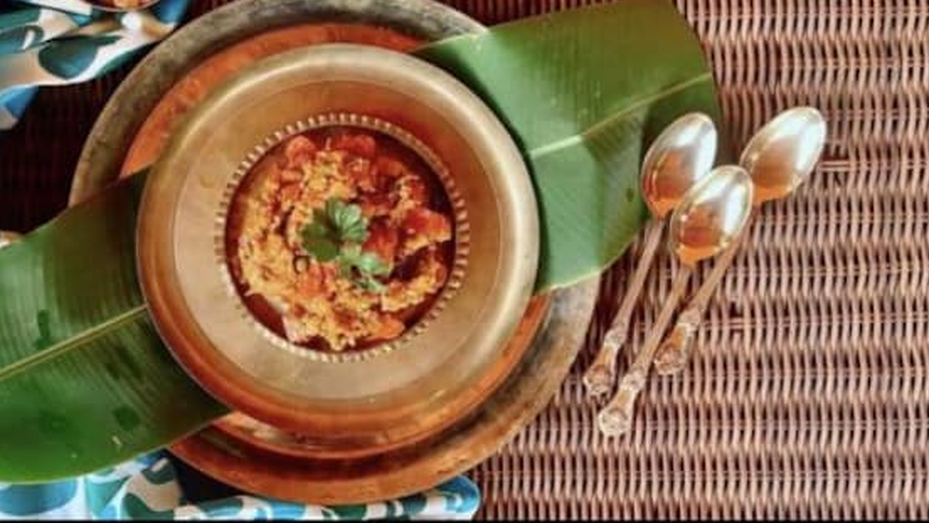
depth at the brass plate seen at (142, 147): 973 millimetres
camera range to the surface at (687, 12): 1004 millimetres
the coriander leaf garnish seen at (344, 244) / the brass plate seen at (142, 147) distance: 126 millimetres
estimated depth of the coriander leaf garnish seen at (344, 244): 922 millimetres
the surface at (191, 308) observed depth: 966 millimetres
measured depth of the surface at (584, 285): 974 millimetres
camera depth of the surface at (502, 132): 960 millimetres
